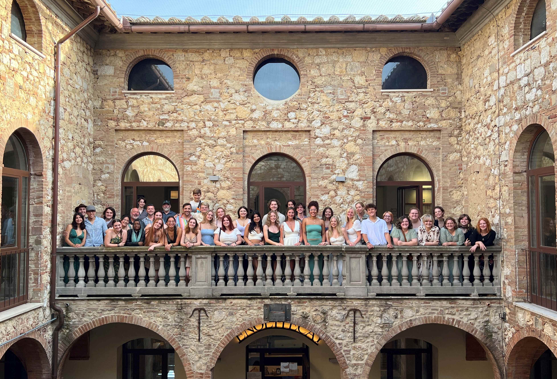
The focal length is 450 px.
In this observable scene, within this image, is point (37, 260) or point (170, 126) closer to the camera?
point (37, 260)

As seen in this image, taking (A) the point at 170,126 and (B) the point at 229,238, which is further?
(A) the point at 170,126

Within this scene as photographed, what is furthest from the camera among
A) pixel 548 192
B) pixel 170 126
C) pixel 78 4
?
pixel 170 126

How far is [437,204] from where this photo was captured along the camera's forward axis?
10.6 metres

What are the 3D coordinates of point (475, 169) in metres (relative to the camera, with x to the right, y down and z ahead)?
(4.30, -0.44, 9.84)

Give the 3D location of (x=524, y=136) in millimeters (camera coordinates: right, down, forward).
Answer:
(4338, -931, 7949)

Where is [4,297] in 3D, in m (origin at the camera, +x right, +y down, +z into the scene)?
(-4.51, 1.78, 7.41)

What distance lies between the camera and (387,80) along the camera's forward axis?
10828mm

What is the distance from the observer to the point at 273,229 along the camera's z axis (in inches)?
338

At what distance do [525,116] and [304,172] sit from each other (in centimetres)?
484

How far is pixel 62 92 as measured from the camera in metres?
9.01

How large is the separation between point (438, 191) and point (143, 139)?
708 centimetres

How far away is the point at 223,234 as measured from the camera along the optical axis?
28.1 ft

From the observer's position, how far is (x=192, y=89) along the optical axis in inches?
420

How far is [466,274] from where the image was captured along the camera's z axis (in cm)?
854

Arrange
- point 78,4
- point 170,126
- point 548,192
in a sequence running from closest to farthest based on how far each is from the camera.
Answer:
1. point 548,192
2. point 78,4
3. point 170,126

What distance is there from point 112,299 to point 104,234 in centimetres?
127

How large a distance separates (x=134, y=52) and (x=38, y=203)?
14.5ft

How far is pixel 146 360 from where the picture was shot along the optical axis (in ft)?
36.6

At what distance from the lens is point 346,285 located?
336 inches

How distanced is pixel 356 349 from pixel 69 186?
6618 mm

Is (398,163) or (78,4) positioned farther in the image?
(398,163)

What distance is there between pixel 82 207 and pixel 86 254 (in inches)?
35.4
